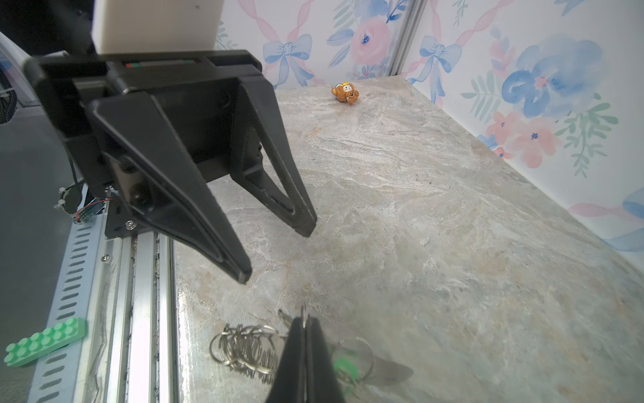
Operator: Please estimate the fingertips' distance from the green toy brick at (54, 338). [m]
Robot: 0.327 meters
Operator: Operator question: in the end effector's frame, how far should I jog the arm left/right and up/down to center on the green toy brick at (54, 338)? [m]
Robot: 0.277 meters left; 0.146 meters down
